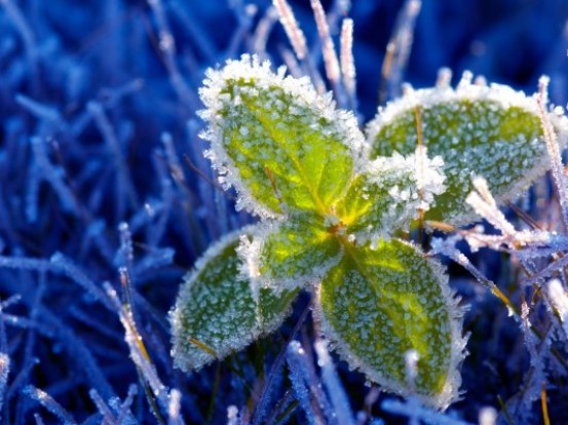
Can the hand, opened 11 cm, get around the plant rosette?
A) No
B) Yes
B) Yes
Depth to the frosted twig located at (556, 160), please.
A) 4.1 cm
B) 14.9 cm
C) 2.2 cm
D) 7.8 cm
B) 14.9 cm
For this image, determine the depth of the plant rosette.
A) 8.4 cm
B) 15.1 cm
B) 15.1 cm
